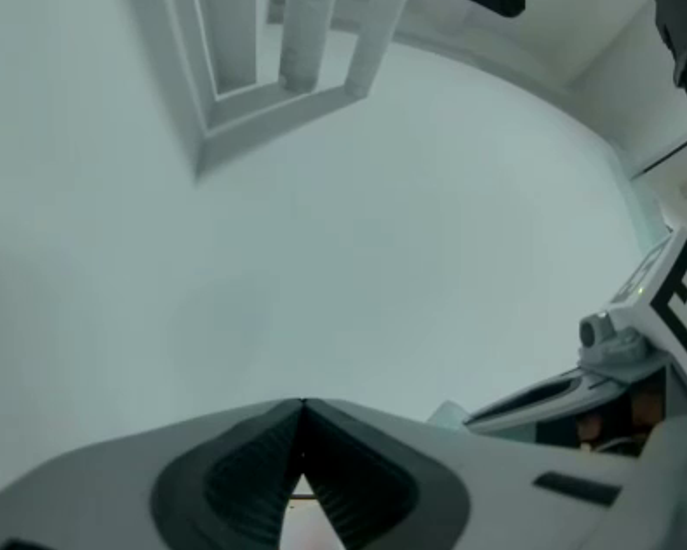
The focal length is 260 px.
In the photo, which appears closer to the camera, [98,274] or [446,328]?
[98,274]

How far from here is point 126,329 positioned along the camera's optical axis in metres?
0.281

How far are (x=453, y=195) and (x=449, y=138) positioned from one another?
24.0cm

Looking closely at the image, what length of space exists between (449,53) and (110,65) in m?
1.449

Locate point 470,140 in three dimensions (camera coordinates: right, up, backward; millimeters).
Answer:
(467, 478, -864)

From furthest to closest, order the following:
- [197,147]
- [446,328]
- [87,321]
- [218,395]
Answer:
1. [446,328]
2. [197,147]
3. [218,395]
4. [87,321]

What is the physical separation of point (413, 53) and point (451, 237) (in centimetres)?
87.6

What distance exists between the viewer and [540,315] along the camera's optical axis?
0.769 meters

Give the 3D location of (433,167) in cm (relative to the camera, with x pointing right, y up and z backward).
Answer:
(28.0, 32.1, -76.3)

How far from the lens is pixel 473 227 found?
0.753 metres

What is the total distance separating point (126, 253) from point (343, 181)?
1.699 ft

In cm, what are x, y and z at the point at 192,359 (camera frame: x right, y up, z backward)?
(-29.4, -17.0, -45.0)

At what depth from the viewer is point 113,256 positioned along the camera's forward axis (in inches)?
9.86

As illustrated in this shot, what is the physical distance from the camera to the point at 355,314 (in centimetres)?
57.8

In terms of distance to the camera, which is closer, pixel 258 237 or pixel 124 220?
pixel 124 220

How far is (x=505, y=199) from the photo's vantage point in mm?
837

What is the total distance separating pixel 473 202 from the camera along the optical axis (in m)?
0.779

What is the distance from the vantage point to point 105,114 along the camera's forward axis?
195mm

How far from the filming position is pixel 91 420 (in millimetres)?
190

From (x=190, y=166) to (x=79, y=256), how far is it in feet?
1.290

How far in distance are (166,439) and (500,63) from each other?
2235 millimetres

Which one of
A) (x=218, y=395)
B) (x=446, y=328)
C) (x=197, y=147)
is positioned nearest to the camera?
(x=218, y=395)

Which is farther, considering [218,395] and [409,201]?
[409,201]
